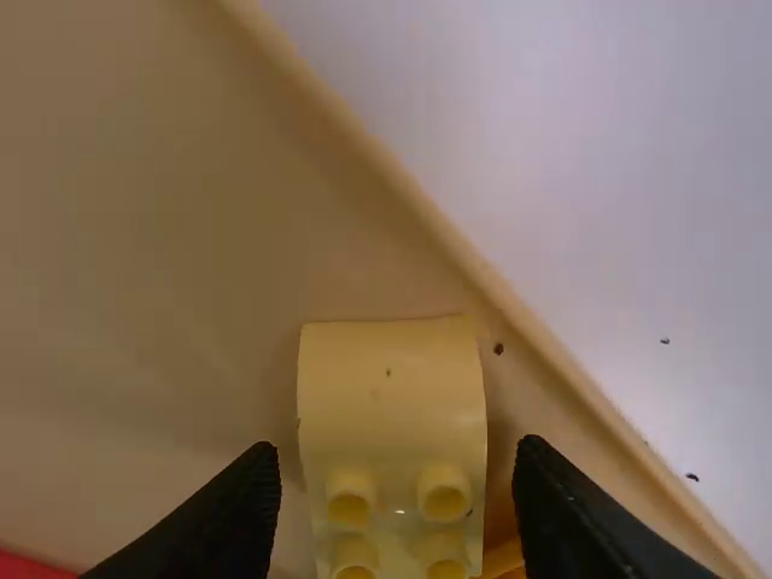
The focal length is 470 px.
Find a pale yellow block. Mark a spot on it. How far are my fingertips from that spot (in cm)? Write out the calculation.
Where the fingertips would meet: at (398, 464), depth: about 9.5 cm
Pale yellow block: at (392, 399), depth: about 7.9 cm
Ahead = object depth - fingertip depth = 7.9 - 9.5 = -1.6 cm
Right of the fingertips: about -0.1 cm
Down from the fingertips: about -1.7 cm
Distance = sqrt(ahead^2 + right^2 + down^2) = sqrt((-1.6)^2 + (-0.1)^2 + (-1.7)^2) = 2.3 cm
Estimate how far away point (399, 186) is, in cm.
8.6
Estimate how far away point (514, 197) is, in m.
0.089
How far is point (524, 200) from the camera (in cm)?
9.0
